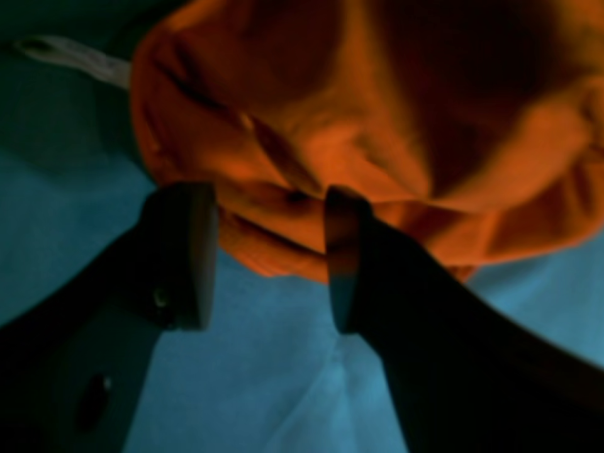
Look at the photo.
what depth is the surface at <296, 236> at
13.7 cm.
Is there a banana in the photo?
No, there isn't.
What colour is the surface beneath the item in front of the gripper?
The surface is a blue-teal colour.
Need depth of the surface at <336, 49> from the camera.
11.7 cm.
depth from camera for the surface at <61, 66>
10.1 cm.
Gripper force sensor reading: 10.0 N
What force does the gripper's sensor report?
The gripper's force sensor reports 10.0 N.
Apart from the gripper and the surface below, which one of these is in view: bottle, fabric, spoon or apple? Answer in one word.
Fabric
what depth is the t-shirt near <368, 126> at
12.5 cm.
